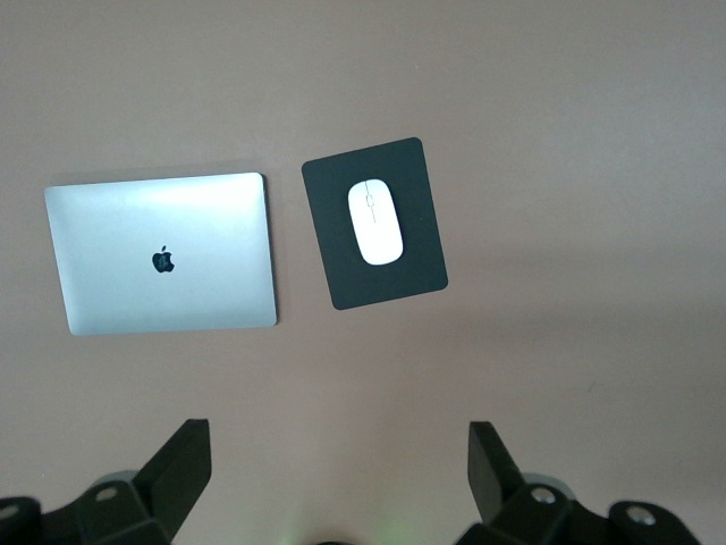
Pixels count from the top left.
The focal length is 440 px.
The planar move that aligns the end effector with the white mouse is 1.6 cm to the right and 11.7 cm up.
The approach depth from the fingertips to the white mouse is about 42.7 cm.
